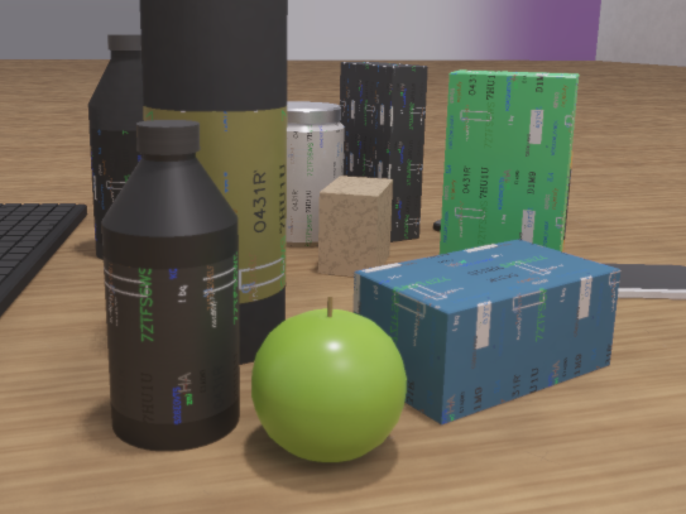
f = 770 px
measured distance the bottle at (172, 297) to the box at (490, 322): 0.169 meters
spatial distance the spot at pixel (145, 238) to the spot at pixel (124, 137): 0.315 meters
the spot at pixel (145, 332) distance from the spot at pixel (130, 272): 0.030 meters
